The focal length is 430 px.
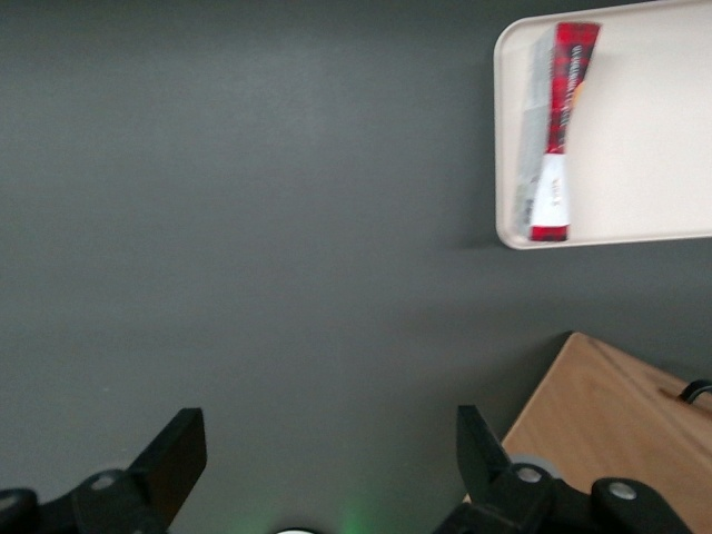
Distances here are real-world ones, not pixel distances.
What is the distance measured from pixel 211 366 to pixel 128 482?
1.921 feet

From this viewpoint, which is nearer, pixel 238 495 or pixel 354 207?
pixel 354 207

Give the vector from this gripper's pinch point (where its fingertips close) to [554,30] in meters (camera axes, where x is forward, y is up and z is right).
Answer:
(0.242, 0.282, 0.197)

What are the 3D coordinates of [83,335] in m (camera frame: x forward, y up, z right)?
(0.665, -0.097, -0.427)

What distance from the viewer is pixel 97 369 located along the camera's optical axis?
2.231 ft

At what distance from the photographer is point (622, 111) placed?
0.501 meters

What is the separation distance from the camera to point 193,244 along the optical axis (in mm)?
604

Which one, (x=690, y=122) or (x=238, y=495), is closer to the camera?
(x=690, y=122)

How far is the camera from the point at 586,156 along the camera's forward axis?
0.517 m

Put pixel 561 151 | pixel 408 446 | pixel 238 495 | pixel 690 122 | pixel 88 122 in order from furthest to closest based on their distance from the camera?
pixel 238 495 → pixel 408 446 → pixel 88 122 → pixel 690 122 → pixel 561 151

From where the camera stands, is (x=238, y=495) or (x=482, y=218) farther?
(x=238, y=495)

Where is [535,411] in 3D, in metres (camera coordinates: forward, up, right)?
(0.585, -0.188, 0.240)

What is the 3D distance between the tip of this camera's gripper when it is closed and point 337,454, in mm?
565

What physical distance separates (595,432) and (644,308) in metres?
0.203

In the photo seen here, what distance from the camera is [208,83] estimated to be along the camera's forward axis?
1.777 ft

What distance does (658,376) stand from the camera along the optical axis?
0.504 metres

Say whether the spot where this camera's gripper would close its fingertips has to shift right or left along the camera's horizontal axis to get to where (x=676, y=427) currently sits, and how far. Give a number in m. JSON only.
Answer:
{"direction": "right", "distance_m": 0.291}

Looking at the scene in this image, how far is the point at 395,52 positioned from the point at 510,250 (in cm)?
28.4

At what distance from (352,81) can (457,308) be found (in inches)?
12.73

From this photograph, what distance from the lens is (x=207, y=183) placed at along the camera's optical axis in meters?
0.577

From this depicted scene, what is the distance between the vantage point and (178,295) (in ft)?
2.062

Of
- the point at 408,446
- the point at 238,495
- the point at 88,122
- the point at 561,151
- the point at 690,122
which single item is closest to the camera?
the point at 561,151

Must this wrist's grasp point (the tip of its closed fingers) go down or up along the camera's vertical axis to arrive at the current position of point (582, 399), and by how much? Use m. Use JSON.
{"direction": "down", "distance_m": 0.096}

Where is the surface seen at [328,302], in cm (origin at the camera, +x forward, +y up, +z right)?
(60.7, -4.1, -4.3)

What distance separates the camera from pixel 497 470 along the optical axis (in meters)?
0.111

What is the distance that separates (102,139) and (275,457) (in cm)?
53.3

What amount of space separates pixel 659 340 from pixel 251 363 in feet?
1.869
